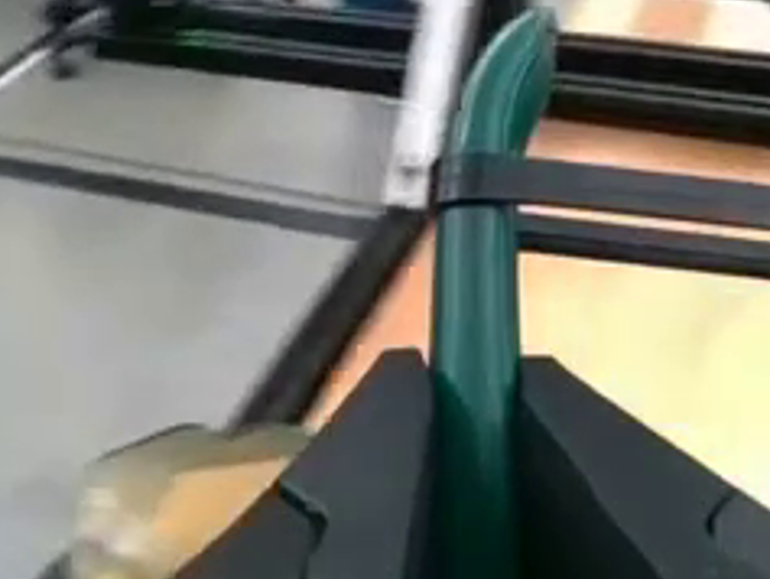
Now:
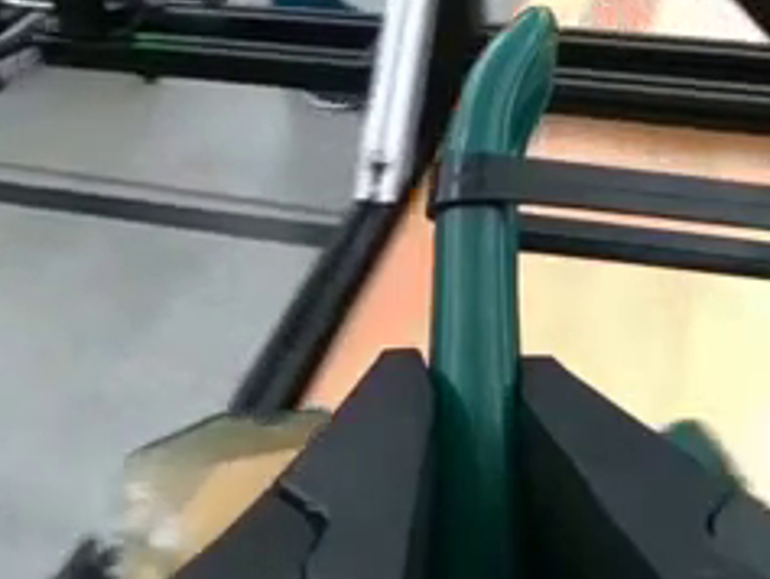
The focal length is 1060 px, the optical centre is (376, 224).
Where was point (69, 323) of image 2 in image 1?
[127, 309]
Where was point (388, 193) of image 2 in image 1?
[418, 199]
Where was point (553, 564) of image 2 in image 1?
on the gripper
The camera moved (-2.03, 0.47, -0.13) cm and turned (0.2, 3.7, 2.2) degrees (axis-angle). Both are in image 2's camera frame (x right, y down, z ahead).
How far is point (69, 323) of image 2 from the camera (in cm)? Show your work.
Match in image 1: (127, 309)
Lens distortion: small
With the camera's turn undone = (127, 309) rotated by (-0.2, -3.7, -2.2) degrees = (57, 325)
Shift in x = 57 - 69 = -12 px
Pixels from centre = 57 - 376 = -319 px
Depth = (focal length × move right - pixels from centre × move ahead) / shift = (1060 × (-2.03) - (-319) × (-0.13)) / (-12) = (-2151.8 - 41.47) / (-12) = -2193.27 / (-12) = 182.8 cm
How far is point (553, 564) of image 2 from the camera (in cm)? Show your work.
Match in image 1: it moves with the camera, so can't triangulate
Depth by eye ≈ 8.7 cm
